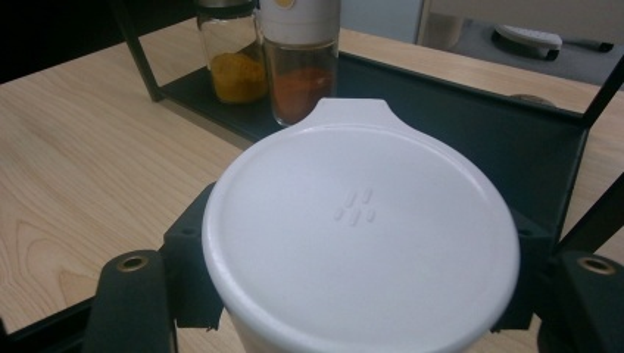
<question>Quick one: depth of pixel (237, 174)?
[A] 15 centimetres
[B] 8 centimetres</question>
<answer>[B] 8 centimetres</answer>
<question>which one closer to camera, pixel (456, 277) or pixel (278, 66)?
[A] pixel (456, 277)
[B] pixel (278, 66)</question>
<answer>[A] pixel (456, 277)</answer>
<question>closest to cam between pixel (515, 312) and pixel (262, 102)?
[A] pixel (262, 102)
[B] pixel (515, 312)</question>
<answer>[B] pixel (515, 312)</answer>
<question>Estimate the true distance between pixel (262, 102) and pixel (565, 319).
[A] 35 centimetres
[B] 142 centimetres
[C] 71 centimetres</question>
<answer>[A] 35 centimetres</answer>
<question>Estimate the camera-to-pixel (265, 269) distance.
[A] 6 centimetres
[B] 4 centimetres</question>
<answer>[A] 6 centimetres</answer>
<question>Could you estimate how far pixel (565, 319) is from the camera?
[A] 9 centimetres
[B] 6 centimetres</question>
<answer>[B] 6 centimetres</answer>
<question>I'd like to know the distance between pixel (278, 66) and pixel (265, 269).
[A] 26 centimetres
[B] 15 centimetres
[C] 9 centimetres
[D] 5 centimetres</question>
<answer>[A] 26 centimetres</answer>
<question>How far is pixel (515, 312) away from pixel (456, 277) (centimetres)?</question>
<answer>3 centimetres</answer>
